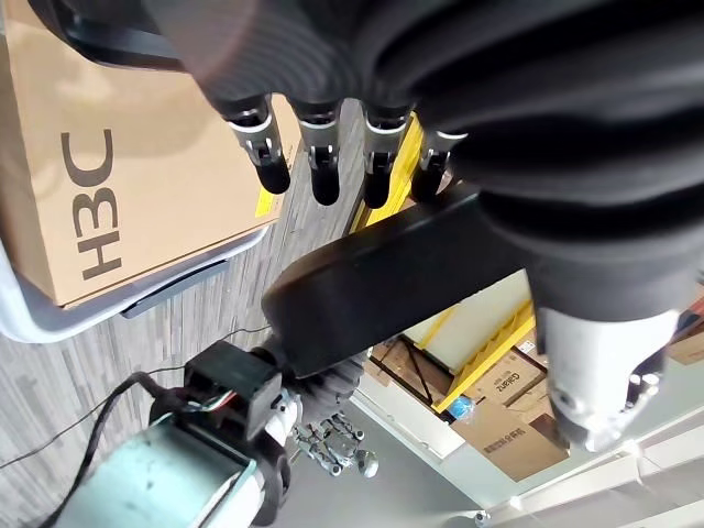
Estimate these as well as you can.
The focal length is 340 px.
farther item, the spot at column 102, row 41 vs the spot at column 329, row 364:
spot at column 102, row 41
real distance the spot at column 160, row 42 to the spot at column 102, row 41 (centimeters):
3.8
est. distance the spot at column 232, row 77 to the spot at column 101, row 141 (centimeters):
27.3
measured depth of the spot at column 160, row 42 (centimeters):
23.9
the spot at column 30, row 174 depth (centimeters):
25.1
